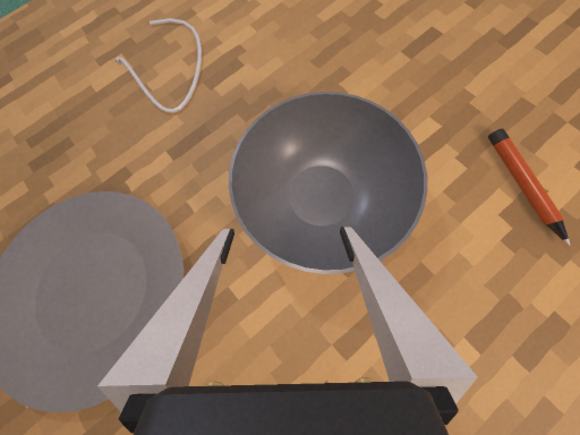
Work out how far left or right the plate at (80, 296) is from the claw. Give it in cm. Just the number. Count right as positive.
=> -21.7
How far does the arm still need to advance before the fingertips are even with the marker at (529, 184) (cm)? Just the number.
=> 10.5
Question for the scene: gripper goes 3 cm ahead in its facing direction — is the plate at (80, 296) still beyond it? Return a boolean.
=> true
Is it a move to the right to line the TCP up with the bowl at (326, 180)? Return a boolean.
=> true
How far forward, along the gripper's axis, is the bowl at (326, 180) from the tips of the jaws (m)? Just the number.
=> 0.134
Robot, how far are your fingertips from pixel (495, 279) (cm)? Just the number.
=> 22.9
